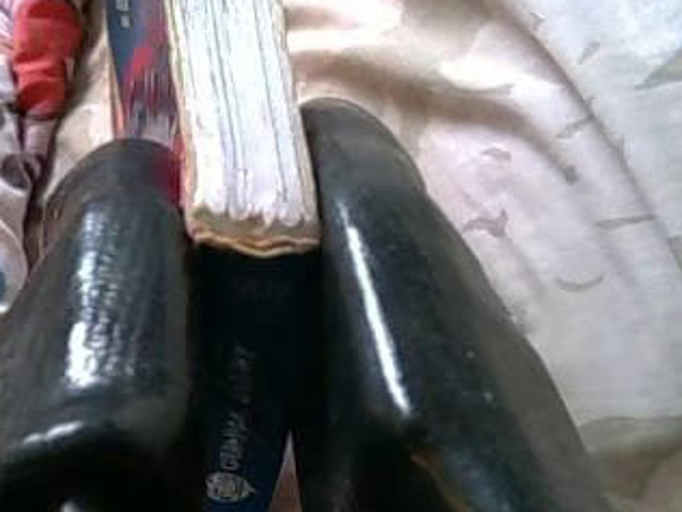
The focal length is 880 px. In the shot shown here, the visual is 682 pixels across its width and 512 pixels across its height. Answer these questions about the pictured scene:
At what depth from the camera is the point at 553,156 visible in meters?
0.207

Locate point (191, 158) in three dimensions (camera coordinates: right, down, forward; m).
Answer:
(-0.013, -0.008, 0.072)

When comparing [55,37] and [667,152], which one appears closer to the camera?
[667,152]

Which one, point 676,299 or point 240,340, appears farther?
point 676,299

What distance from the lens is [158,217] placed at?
6.7 cm

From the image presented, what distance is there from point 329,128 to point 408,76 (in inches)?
6.85

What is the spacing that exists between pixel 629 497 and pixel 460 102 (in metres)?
0.110

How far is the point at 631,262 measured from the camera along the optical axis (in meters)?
0.184

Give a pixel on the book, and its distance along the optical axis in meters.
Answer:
(210, 31), 0.086 meters

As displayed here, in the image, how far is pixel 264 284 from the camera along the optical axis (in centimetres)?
7.0

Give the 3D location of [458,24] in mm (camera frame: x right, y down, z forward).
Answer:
(31, -63, 245)

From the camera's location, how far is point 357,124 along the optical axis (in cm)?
8.5

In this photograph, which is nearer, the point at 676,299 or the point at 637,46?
the point at 676,299

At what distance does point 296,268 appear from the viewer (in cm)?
7.0

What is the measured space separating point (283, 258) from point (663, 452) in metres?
0.123

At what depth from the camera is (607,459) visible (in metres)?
0.174

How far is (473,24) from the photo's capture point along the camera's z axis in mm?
240

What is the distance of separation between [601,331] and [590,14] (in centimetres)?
7.8
